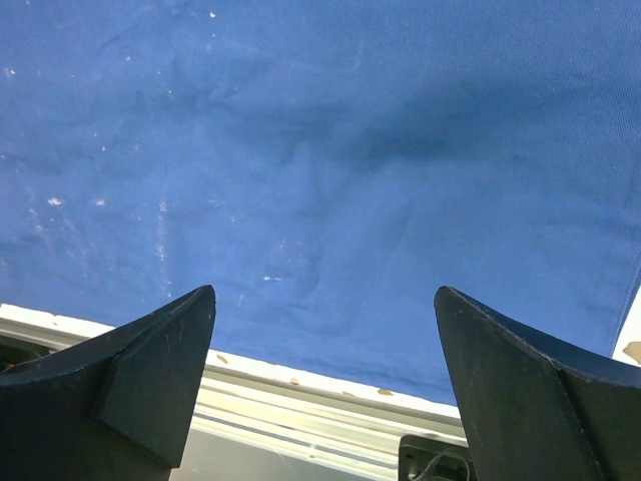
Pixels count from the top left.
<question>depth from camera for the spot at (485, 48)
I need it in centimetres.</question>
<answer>16.2</answer>
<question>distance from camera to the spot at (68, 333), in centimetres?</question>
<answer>42.7</answer>
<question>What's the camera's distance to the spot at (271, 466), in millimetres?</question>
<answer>419</answer>
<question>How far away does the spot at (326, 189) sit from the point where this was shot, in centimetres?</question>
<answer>22.6</answer>
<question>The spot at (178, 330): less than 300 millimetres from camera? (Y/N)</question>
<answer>Y.</answer>
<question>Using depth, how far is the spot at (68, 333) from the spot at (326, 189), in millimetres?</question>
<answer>370</answer>
